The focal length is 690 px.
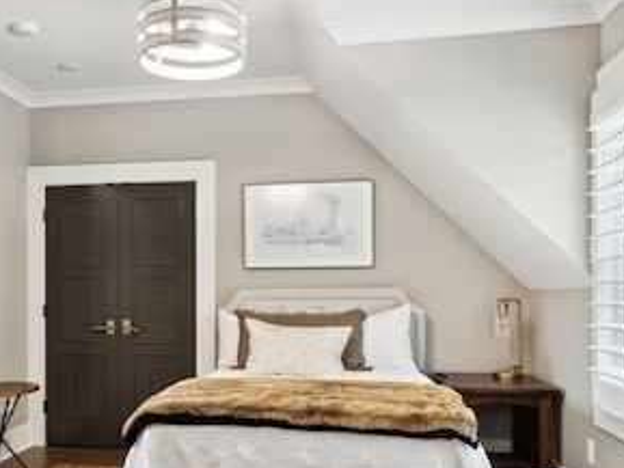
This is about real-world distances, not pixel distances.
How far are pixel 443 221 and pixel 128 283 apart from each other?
2.31 metres

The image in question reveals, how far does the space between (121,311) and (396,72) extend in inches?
102

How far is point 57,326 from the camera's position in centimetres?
506

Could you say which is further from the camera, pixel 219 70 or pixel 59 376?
pixel 59 376

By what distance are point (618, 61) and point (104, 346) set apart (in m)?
3.69

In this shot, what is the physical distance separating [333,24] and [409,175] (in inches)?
53.3

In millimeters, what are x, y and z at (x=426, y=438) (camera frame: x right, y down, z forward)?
(442, 814, 2752)

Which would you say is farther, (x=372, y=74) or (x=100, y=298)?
(x=100, y=298)

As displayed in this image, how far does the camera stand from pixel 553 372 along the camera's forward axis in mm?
4282

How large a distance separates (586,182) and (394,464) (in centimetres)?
194

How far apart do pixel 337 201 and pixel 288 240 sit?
0.44 metres

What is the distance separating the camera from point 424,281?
16.1ft

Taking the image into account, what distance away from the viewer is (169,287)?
5.05 metres

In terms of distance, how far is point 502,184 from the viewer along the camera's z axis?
3851 millimetres

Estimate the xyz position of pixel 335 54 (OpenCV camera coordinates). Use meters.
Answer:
(0.11, -0.97, 3.99)

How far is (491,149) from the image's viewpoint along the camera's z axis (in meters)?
3.88

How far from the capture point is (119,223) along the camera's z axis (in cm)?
509

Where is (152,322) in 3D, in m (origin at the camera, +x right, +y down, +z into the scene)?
(-1.20, 0.66, 5.02)

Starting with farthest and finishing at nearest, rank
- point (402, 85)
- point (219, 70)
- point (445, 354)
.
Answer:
point (445, 354) > point (402, 85) > point (219, 70)

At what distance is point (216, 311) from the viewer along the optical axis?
4993 mm

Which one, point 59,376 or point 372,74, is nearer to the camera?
point 372,74

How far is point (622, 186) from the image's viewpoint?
328 cm

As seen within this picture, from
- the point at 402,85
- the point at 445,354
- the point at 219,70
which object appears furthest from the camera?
the point at 445,354
